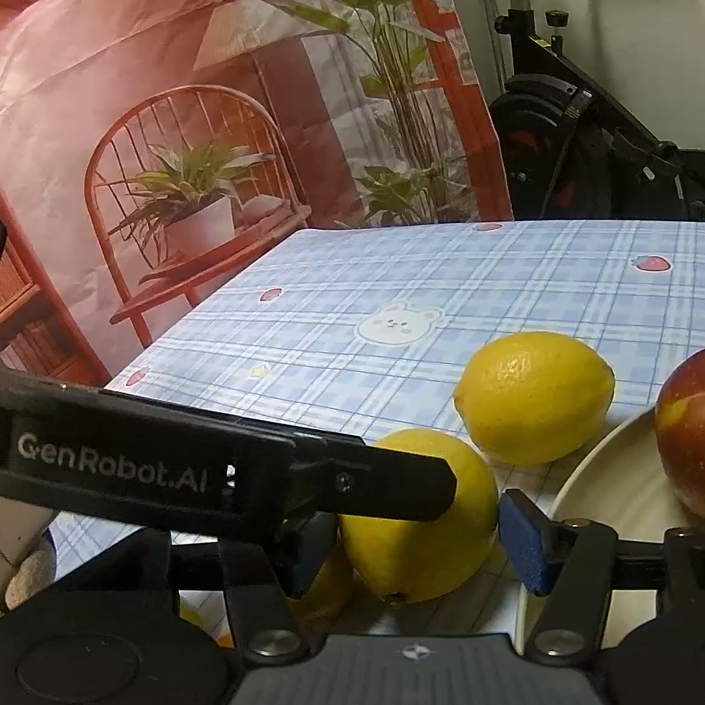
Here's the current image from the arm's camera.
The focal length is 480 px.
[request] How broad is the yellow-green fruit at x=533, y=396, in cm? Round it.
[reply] Around 6 centimetres across.
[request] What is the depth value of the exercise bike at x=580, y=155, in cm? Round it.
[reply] Close to 100 centimetres.
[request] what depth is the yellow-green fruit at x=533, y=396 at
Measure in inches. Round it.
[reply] About 7 inches from the camera.
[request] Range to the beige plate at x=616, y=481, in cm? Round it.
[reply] Close to 16 centimetres.
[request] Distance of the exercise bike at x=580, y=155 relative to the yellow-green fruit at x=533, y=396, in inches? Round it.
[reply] I get 41 inches.
